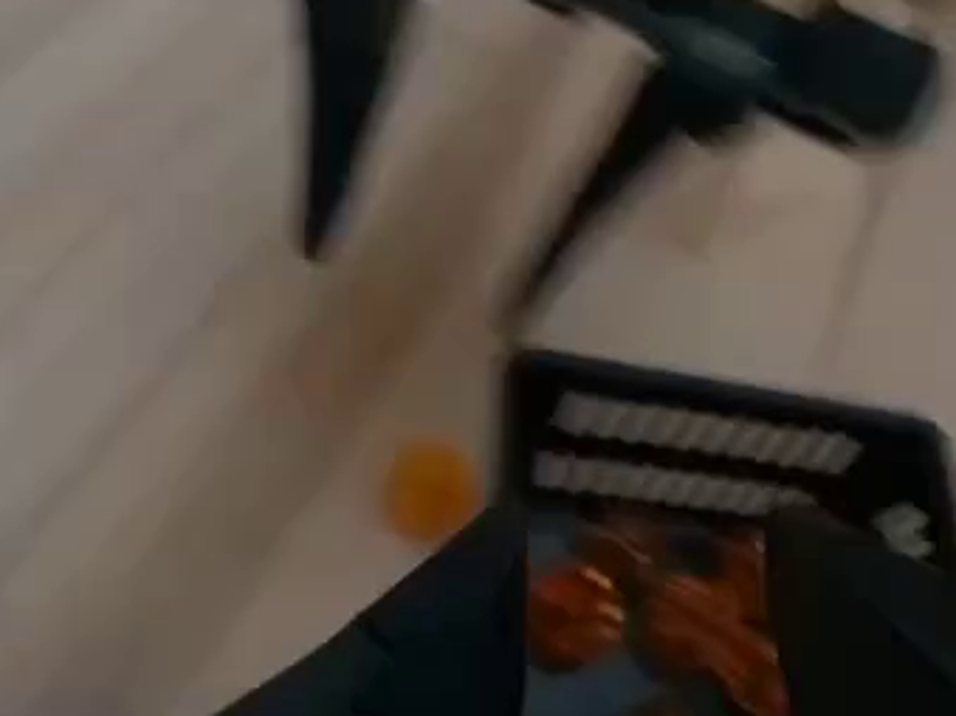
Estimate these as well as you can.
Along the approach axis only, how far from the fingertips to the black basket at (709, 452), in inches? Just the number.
5

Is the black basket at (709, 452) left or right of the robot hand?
right

